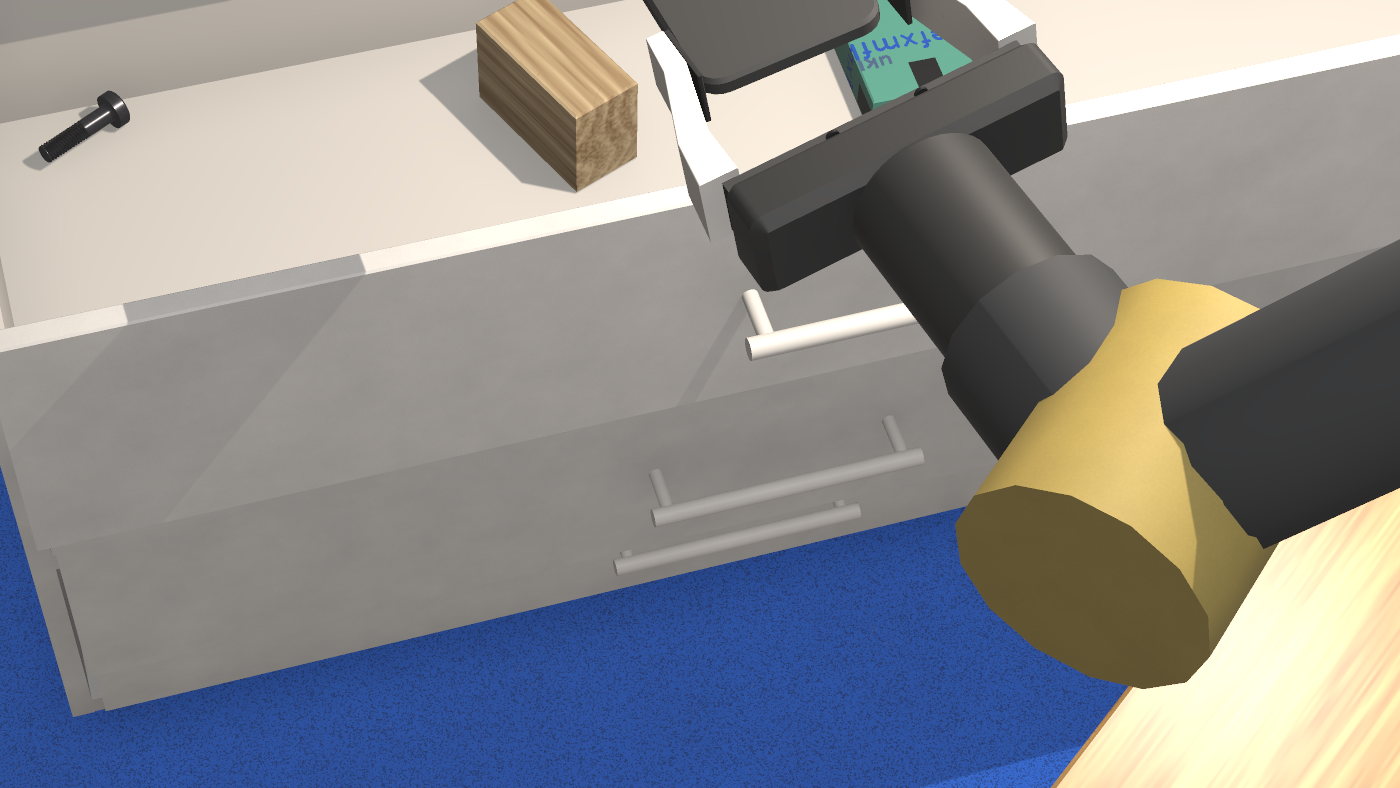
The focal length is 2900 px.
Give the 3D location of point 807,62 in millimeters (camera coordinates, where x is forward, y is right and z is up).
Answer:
(1524, 56, 174)

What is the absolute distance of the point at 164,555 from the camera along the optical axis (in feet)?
5.259

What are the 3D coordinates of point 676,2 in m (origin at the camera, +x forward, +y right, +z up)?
(1.031, -0.008, 0.139)

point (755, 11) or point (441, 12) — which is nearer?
point (755, 11)

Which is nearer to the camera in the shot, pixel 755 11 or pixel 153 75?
pixel 755 11

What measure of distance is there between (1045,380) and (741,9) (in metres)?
0.217

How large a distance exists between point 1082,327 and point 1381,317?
106 mm

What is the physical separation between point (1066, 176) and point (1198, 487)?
1.687 ft

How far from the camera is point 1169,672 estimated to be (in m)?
0.865

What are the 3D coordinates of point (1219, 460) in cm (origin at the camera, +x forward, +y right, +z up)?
(83.5, 15.0, -1.9)

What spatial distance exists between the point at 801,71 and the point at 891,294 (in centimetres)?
19.8

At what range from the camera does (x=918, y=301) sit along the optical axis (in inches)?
36.63

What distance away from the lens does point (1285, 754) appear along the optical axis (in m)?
1.011

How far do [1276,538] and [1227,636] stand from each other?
191mm

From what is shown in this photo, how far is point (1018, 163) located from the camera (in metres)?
0.983

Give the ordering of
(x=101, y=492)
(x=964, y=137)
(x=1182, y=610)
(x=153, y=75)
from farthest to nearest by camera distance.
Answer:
(x=153, y=75) > (x=101, y=492) > (x=964, y=137) > (x=1182, y=610)

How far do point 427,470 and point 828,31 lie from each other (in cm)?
65.5

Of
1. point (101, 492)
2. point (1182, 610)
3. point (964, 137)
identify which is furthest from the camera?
point (101, 492)

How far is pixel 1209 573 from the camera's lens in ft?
2.739

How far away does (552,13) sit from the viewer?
4.796ft

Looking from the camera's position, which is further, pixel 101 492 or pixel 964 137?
pixel 101 492

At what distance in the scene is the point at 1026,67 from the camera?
3.175 ft

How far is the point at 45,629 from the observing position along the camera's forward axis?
1.907 m
